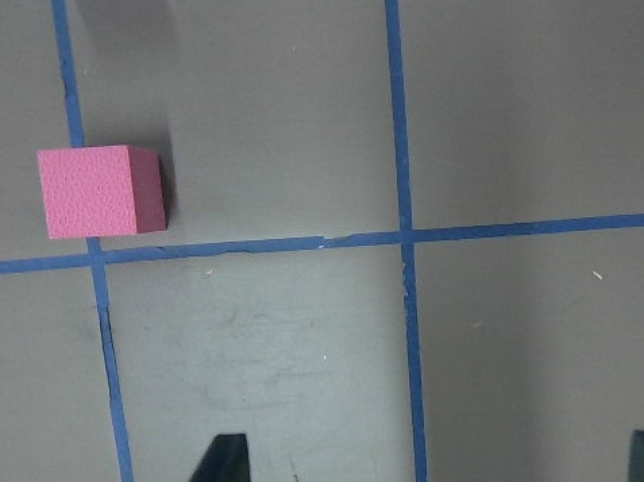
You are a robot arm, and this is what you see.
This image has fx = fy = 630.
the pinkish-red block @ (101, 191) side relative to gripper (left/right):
left
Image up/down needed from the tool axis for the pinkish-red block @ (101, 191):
up
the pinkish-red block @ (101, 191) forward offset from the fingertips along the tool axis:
27.2 cm
